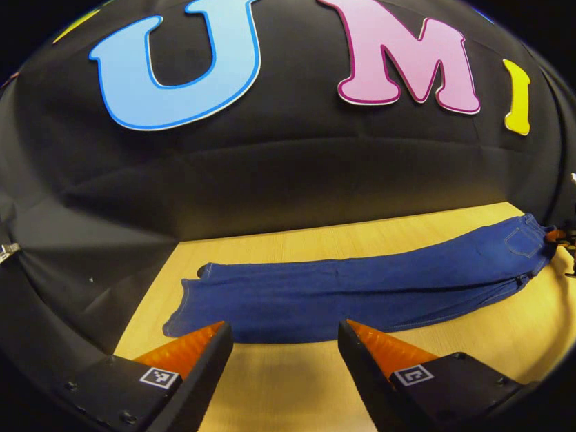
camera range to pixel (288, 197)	47 centimetres
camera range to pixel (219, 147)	36 centimetres
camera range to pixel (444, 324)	26 centimetres
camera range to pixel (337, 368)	24 centimetres
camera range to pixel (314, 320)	32 centimetres
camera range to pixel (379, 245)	48 centimetres
